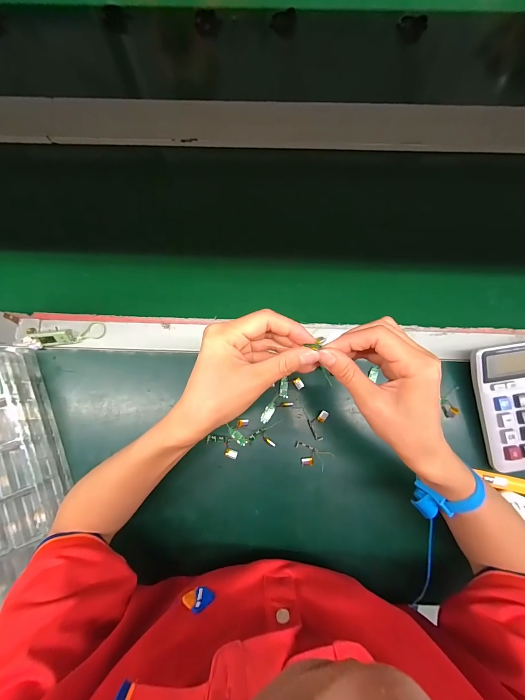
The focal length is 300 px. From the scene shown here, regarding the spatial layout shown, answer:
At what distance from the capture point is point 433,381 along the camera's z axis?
0.689 feet

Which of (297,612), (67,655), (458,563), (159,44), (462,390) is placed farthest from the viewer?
(159,44)

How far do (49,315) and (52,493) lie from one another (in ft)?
0.801

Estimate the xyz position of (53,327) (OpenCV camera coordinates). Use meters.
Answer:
(-0.302, -0.032, 0.427)

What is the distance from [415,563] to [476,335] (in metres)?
0.305

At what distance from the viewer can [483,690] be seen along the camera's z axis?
0.679 ft

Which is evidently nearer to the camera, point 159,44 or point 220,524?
point 220,524

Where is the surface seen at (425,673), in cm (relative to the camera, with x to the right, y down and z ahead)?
(11.8, 23.3, 21.3)

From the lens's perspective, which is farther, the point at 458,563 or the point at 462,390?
the point at 462,390

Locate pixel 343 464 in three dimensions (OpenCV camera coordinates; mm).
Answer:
(105, 148, 381)

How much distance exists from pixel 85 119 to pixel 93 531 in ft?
3.072

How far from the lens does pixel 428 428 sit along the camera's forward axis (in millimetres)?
217

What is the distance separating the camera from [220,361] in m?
0.219

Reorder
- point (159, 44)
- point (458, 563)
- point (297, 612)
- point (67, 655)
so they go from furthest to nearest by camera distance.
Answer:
point (159, 44) > point (458, 563) > point (297, 612) > point (67, 655)

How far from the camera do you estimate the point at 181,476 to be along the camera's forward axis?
0.380 metres

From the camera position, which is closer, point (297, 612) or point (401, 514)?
point (297, 612)

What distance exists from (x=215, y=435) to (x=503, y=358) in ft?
1.218

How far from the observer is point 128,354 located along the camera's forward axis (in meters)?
0.418

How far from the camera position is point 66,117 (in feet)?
2.398

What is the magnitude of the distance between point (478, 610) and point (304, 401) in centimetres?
25.3

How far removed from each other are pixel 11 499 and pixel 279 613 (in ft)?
1.070

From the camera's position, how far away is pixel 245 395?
0.224 m

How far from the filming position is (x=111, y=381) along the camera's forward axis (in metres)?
0.415
